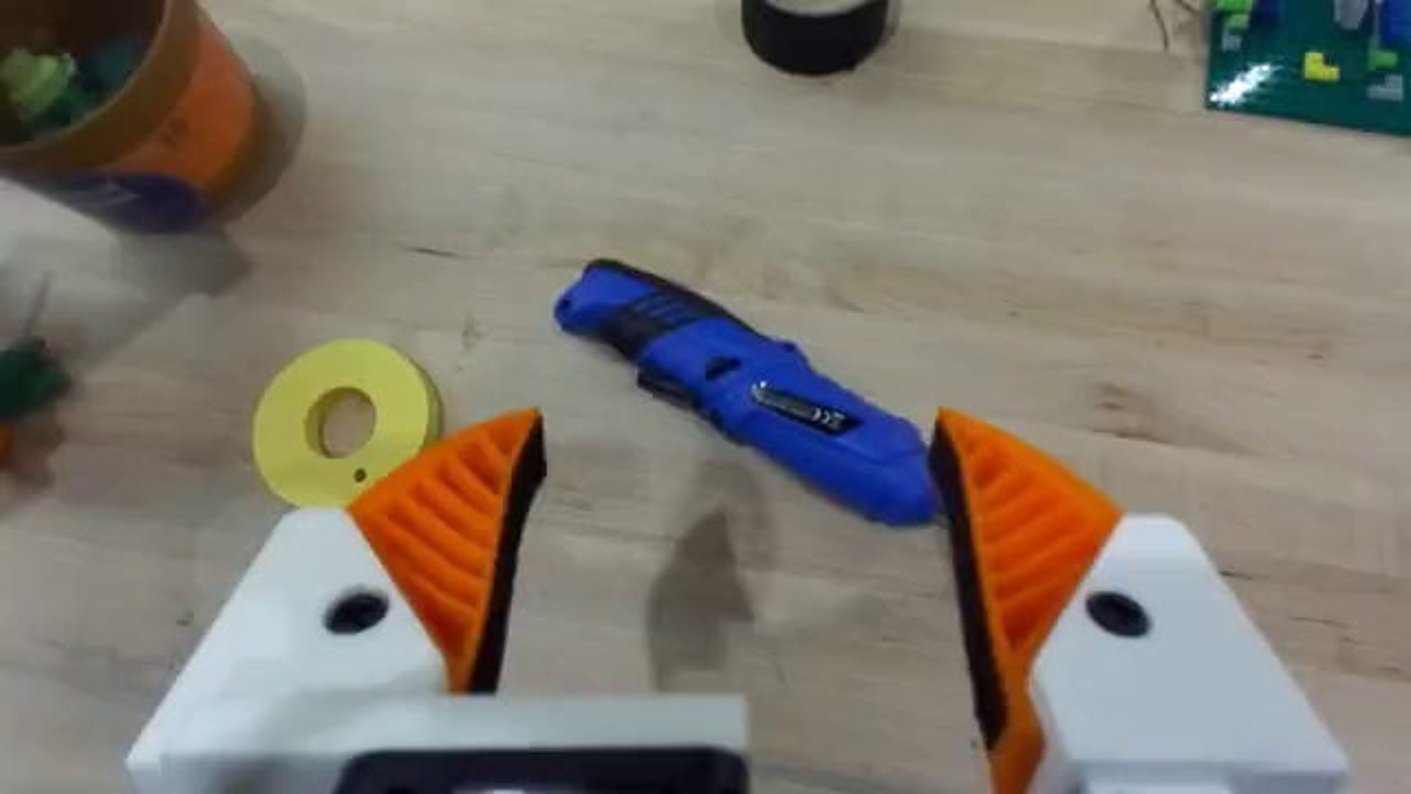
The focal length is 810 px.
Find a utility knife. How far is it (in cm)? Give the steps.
Pixel: (739, 393)
Opposite edges: (729, 437), (785, 342)
Span in the image = √((785 - 729)² + (437 - 342)²) = 110 px
Physical span ≈ 5.2 cm
Depth = focal length · physical span / span in the image = 810 · 5.2 / 110 = 38.3 cm
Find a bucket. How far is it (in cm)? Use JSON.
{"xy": [133, 111], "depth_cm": 37.4}
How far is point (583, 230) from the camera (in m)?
0.44
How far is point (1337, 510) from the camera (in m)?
0.38
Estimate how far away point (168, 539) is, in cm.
40.4
